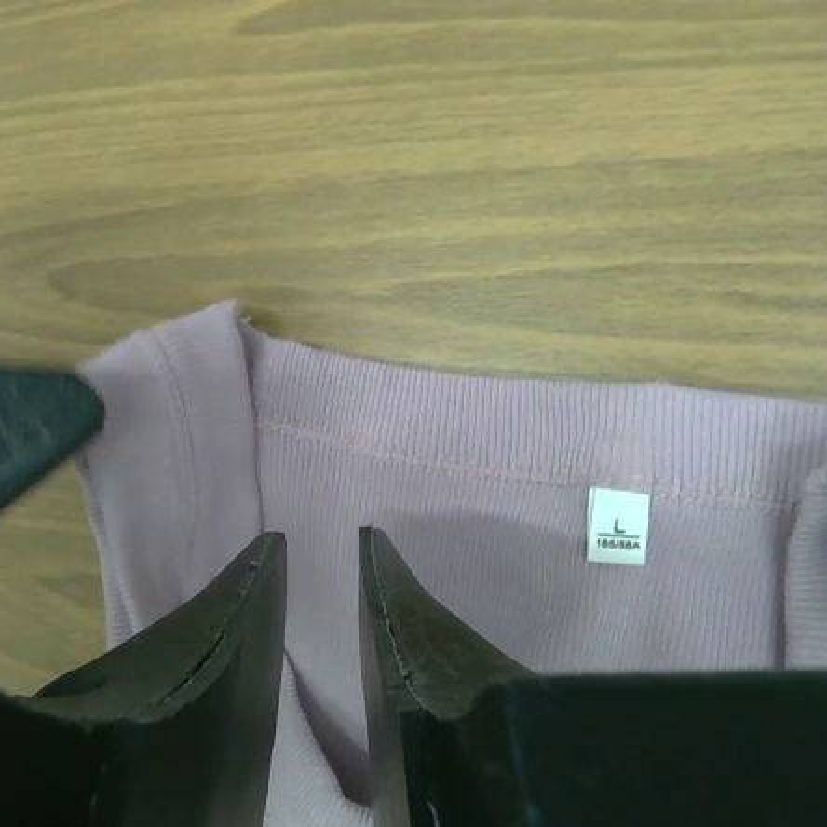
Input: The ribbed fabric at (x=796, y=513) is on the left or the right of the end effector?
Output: Confirmed: right.
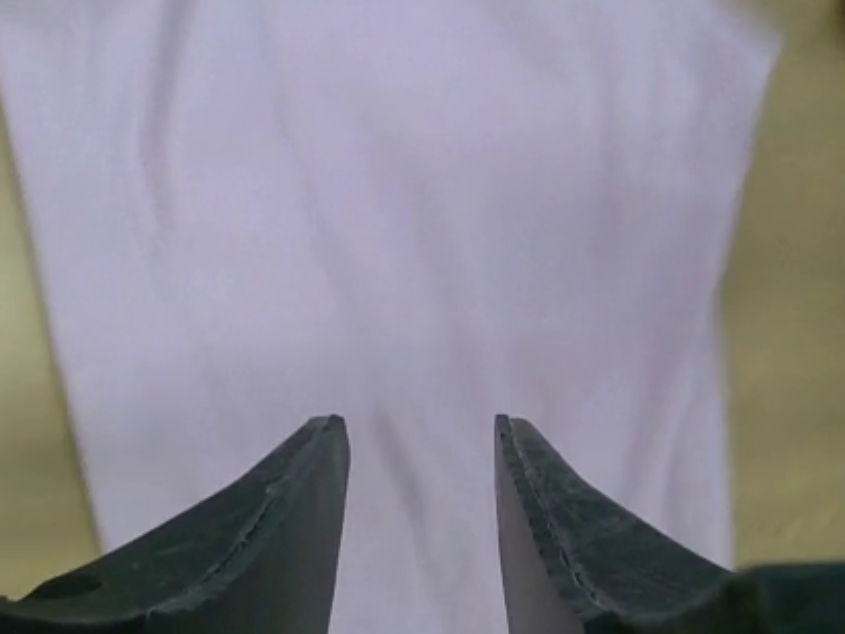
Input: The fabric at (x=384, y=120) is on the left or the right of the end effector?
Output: Confirmed: left.
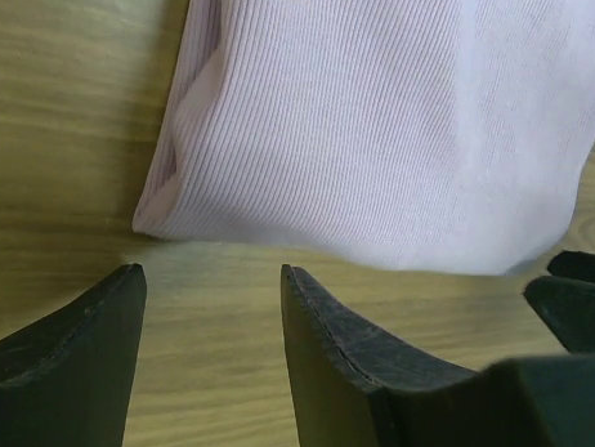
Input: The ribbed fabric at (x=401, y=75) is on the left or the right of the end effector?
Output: Confirmed: right.
